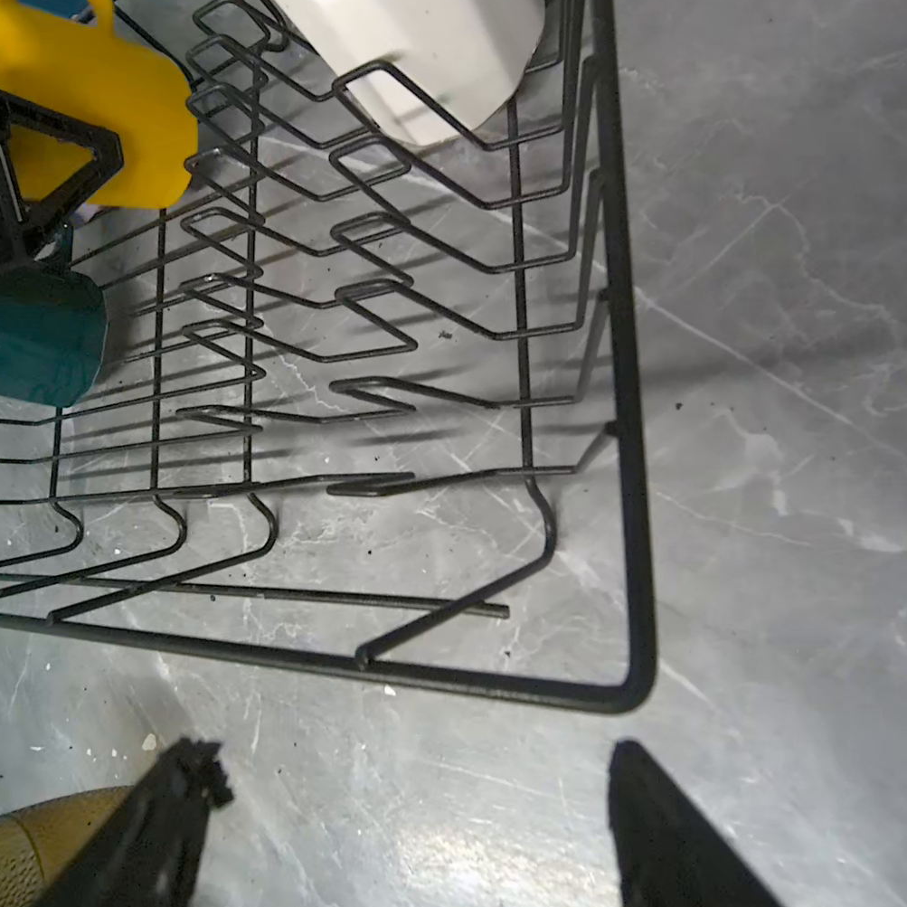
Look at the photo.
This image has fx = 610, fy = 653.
To grasp the teal mug at column 5, row 335, the jaws have to slide left.
To grasp the dish rack at column 367, row 381, the jaws have to slide left.
Measured along the approach axis, the fingertips are short of the teal mug at column 5, row 335 by 0.26m.
Projected onto the approach axis, the distance from the fingertips to the dish rack at column 367, row 381 comes to 0.21m.
